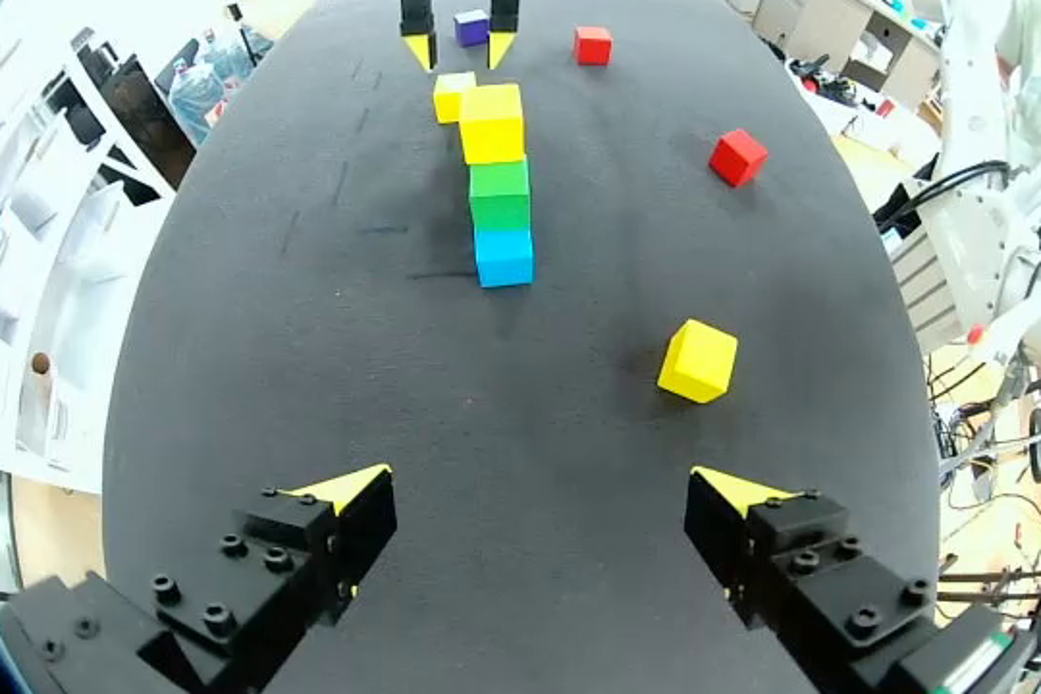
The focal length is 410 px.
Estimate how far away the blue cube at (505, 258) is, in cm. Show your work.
Real size ≈ 3.0 cm
Endpoints: (477, 258), (533, 258)
Size in pixels = 533 - 477 = 56 px
Depth = focal length * real size / size in pixels = 410 * 3.0 / 56 = 22.0 cm
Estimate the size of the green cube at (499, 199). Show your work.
Real size ≈ 3.3 cm
Endpoints: (498, 163), (501, 227)
Size in pixels = sqrt((501 - 498)^2 + (227 - 163)^2) = 64 px
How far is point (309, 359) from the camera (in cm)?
21.8
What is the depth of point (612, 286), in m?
0.240
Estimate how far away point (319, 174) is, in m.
0.275
